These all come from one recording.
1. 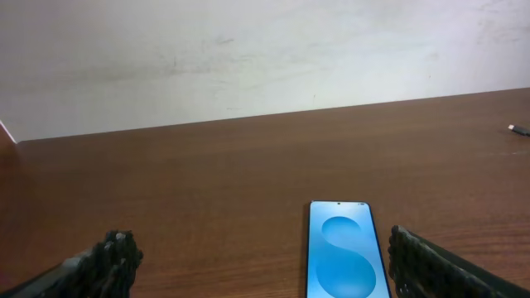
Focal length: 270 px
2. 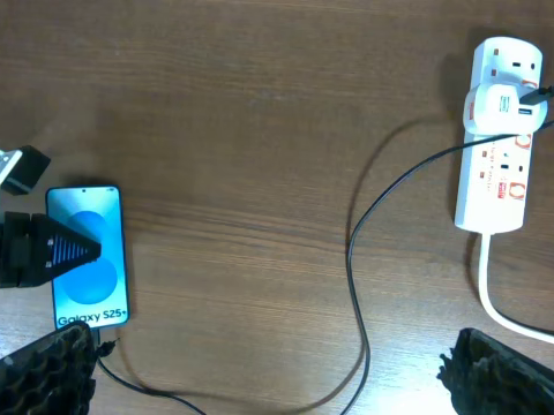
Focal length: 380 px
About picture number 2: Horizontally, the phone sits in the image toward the left.
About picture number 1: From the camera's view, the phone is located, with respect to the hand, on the right.
